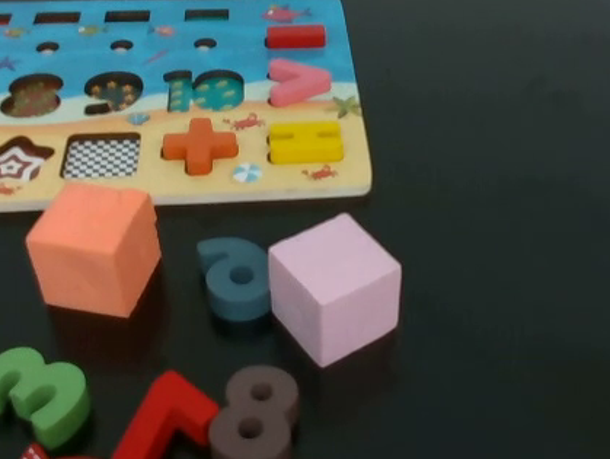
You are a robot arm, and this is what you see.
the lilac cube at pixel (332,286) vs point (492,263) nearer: the lilac cube at pixel (332,286)
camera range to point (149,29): 54 centimetres
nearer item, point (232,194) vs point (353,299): point (353,299)
